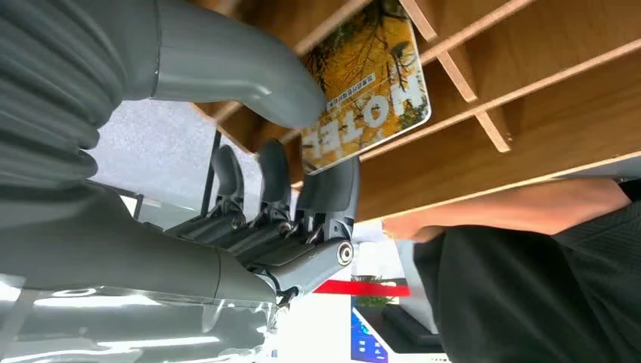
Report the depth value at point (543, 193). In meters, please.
0.449 meters
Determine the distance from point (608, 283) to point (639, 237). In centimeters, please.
6.9 centimeters
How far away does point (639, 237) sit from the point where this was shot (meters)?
0.383 meters
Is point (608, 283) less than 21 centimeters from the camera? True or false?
false
